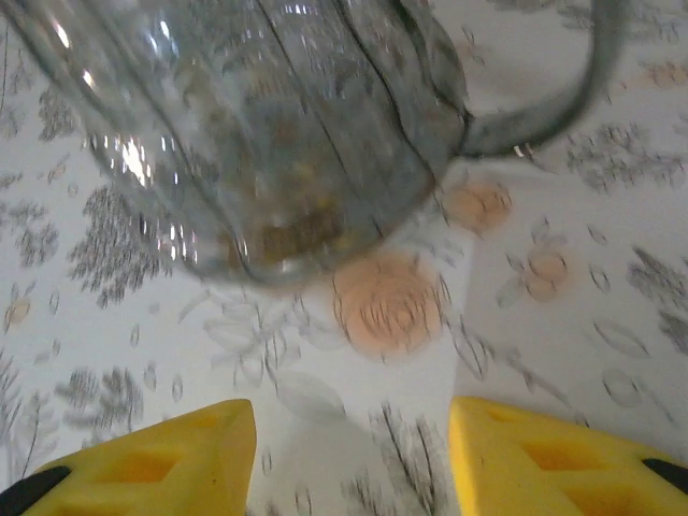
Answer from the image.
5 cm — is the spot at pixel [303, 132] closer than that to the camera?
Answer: Nope.
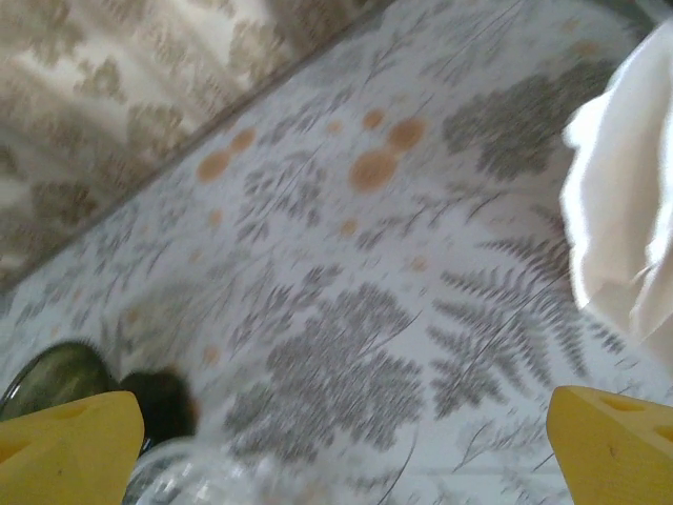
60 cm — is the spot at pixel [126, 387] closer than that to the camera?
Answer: Yep.
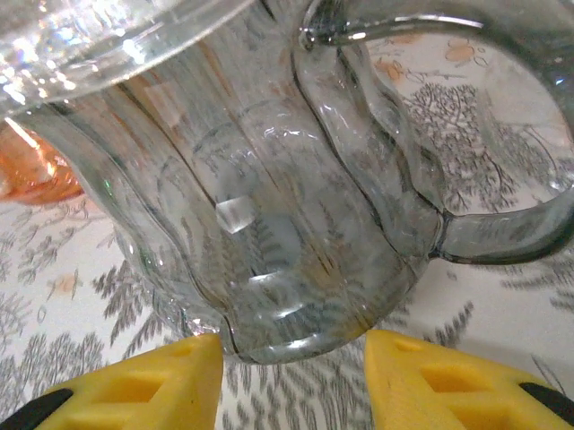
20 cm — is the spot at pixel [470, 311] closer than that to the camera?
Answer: Yep.
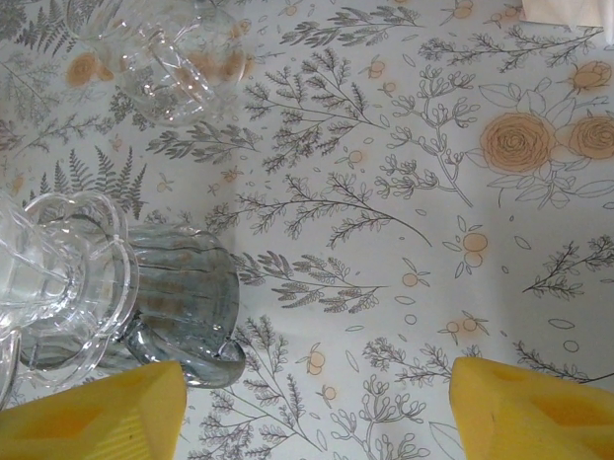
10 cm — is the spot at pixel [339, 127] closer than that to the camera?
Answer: Nope.
